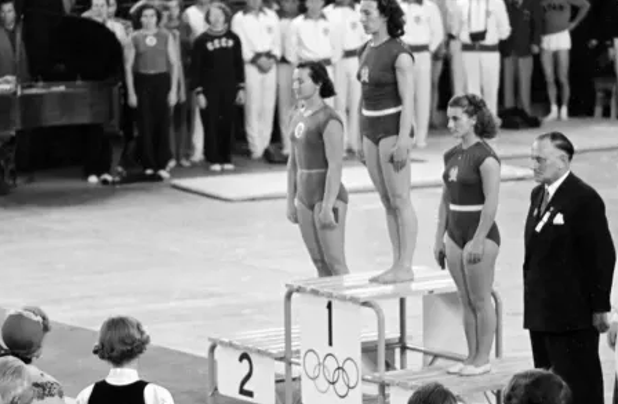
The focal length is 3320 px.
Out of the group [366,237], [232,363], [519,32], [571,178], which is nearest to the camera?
[571,178]

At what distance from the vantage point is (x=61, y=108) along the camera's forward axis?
3724cm

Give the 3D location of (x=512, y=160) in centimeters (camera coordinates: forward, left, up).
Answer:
(4074, -250, 51)

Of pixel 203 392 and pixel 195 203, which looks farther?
pixel 195 203

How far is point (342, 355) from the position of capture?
63.0ft

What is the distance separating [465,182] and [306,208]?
11.0ft

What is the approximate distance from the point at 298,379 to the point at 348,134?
71.1ft

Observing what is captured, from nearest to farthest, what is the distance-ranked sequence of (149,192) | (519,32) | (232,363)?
(232,363)
(149,192)
(519,32)

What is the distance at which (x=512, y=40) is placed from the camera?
153ft

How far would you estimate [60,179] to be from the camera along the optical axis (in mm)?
40420

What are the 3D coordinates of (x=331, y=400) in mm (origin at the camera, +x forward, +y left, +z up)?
(19383, -133, -1160)

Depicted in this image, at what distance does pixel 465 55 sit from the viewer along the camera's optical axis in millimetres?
45335

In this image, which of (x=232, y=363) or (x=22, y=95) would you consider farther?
(x=22, y=95)

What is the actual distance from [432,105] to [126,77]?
28.7 ft

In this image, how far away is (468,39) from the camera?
1775 inches

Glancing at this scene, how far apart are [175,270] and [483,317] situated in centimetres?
1047

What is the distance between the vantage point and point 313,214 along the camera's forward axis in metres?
21.7

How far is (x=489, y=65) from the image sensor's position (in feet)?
148

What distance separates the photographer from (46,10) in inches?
1540

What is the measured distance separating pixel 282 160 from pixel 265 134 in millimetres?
472

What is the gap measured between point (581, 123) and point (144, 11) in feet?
34.4

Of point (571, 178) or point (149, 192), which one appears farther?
point (149, 192)

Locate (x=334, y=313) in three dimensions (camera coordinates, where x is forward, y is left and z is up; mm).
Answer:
(19336, -149, -651)
